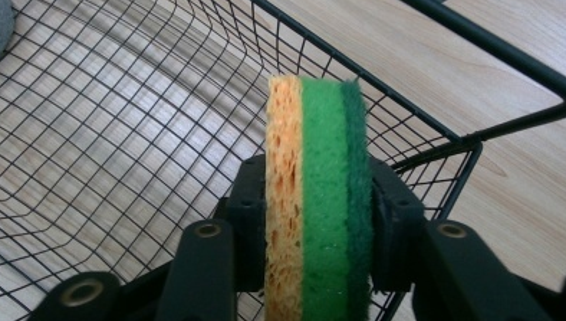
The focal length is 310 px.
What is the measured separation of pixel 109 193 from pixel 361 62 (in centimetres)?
17.1

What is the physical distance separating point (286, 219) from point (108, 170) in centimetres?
14.1

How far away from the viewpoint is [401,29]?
0.211m

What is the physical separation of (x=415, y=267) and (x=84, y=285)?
69 millimetres

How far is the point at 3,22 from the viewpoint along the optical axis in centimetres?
18.1

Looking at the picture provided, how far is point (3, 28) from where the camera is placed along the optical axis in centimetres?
18.2

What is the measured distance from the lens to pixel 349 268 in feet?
0.238

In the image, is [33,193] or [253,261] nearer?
[253,261]

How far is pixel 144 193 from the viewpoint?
173mm

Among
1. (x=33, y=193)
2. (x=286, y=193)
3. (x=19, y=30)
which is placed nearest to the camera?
(x=286, y=193)

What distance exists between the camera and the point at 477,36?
6.9cm

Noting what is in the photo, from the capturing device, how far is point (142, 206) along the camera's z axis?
6.75 inches

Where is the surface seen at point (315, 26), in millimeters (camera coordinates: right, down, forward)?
(22, -89, 207)

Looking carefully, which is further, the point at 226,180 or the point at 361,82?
the point at 361,82

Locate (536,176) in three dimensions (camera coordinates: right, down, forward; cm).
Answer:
(16.1, 1.0, 19.6)

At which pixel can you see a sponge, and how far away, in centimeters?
(316,203), 7.5 centimeters

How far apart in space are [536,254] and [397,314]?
9.5 centimetres

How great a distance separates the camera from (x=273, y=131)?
8.1 centimetres
